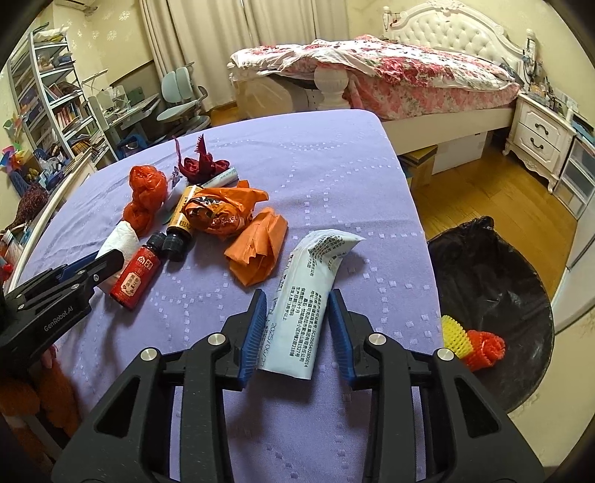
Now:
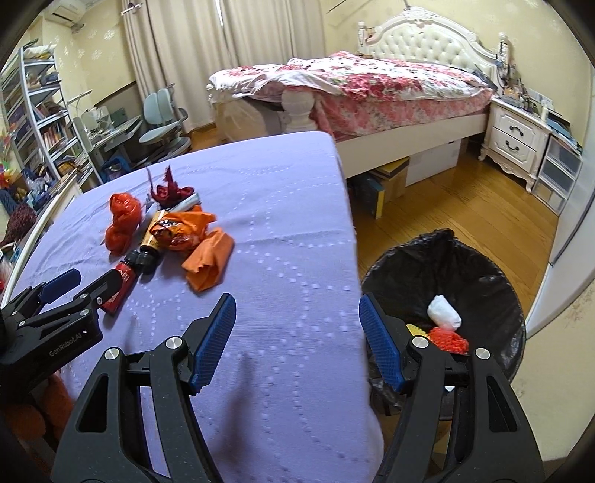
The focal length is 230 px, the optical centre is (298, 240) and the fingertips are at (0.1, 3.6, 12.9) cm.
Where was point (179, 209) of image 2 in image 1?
[214, 185]
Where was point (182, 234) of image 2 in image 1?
[227, 215]
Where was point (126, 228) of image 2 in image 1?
[148, 206]
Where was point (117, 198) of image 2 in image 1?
[139, 171]
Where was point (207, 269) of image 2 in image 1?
[260, 260]
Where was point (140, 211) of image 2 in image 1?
[166, 186]
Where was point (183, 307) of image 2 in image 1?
[227, 305]
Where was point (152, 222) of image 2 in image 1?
[183, 199]
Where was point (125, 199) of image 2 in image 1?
[148, 172]
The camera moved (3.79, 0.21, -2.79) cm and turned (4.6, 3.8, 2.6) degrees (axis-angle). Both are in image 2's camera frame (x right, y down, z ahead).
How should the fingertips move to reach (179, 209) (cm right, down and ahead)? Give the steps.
In image 1: (214, 185)
Lens distortion: too large to triangulate
Depth by eye ~ 24.1 cm
Right of the camera ~ -13.9 cm
Down from the camera ~ -3.5 cm
From the fingertips = (right, down, depth) - fingertips = (-13.9, -3.5, 24.1) - (0.1, 3.6, 12.9) = (-14.0, -7.1, 11.2) cm
Between the fingers? no
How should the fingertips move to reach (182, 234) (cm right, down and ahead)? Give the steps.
In image 1: (227, 215)
Lens distortion: too large to triangulate
Depth by eye ~ 17.2 cm
Right of the camera ~ -9.5 cm
Down from the camera ~ -0.4 cm
From the fingertips = (right, down, depth) - fingertips = (-9.5, -0.4, 17.2) - (0.1, 3.6, 12.9) = (-9.6, -4.0, 4.3) cm
Between the fingers? no
